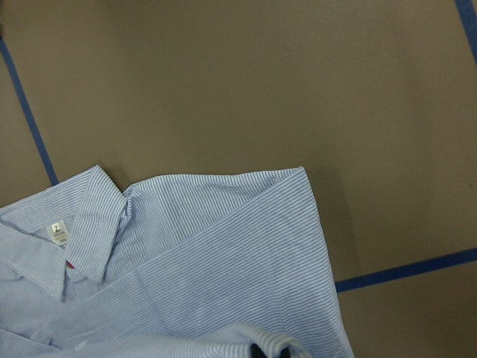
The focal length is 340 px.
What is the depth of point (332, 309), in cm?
29.0
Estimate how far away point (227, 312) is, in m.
0.317
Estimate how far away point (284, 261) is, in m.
0.302
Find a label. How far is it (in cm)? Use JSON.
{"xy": [58, 233], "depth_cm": 36.5}
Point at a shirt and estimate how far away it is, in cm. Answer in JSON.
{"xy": [182, 256], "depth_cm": 32.2}
